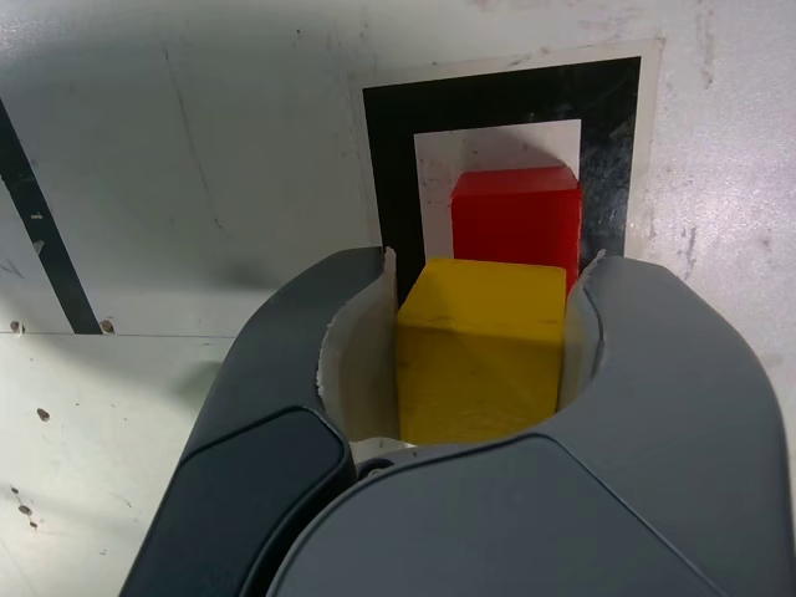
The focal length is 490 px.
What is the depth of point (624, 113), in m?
0.170
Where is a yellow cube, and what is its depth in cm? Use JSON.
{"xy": [479, 350], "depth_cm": 11.3}
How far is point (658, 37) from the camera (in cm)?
15.8
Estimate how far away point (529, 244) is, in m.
0.156
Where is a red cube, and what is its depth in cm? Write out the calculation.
Location: (516, 218)
Endpoints: (452, 230), (580, 230)
Apparent size = 580 − 452 = 128 px
Actual size ≈ 4.0 cm
Distance = focal length × actual size ÷ apparent size = 490 × 4.0 ÷ 128 = 15.3 cm
